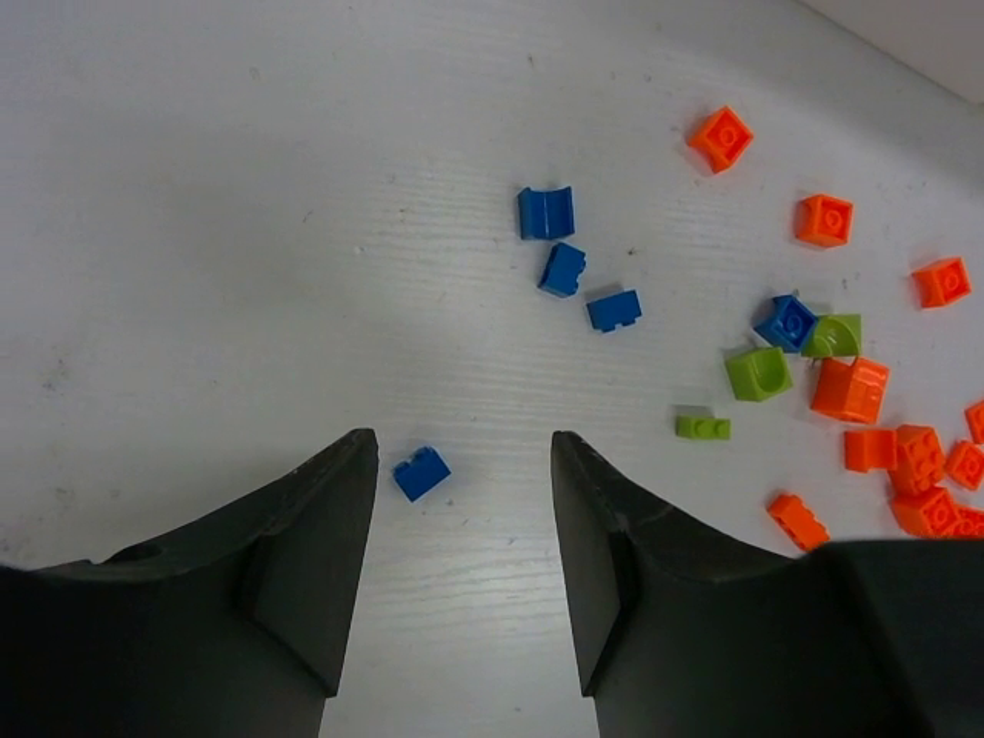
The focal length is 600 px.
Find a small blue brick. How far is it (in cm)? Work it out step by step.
Pixel: (418, 472)
Opposite edges: (398, 488), (442, 456)
Size in pixels = sqrt((442 - 398)^2 + (488 - 456)^2) = 54 px
True size: about 1.7 cm
Depth = focal length * true size / size in pixels = 600 * 1.7 / 54 = 18.9 cm
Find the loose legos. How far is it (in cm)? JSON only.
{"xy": [849, 388], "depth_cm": 22.0}
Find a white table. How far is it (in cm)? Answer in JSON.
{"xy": [231, 185], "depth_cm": 18.0}
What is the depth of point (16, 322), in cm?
16.7
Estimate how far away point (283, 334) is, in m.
0.18
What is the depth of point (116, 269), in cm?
17.3
